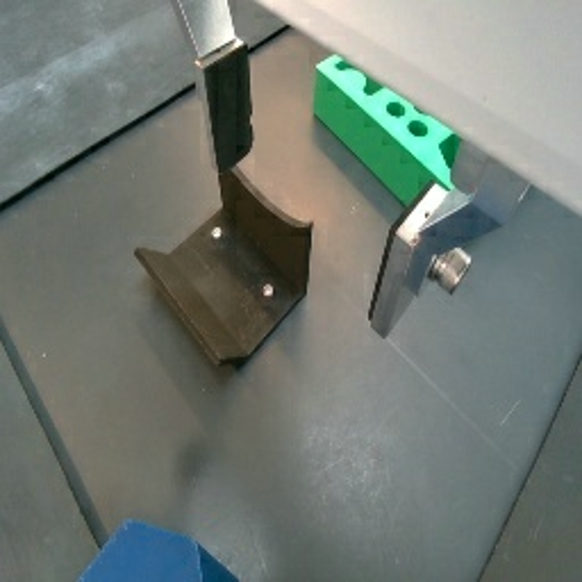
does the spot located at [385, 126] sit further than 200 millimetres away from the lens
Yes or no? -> Yes.
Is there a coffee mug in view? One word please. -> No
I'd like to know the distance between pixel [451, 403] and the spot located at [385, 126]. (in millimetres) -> 219 millimetres.
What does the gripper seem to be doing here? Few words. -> Positioning to grasp the dark bracket
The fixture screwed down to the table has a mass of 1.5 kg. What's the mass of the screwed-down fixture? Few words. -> 1.5 kg
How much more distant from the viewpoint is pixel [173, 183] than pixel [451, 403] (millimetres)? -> 110 millimetres.
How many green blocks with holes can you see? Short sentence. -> There is one green block with holes.
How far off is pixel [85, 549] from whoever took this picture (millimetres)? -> 232 millimetres.
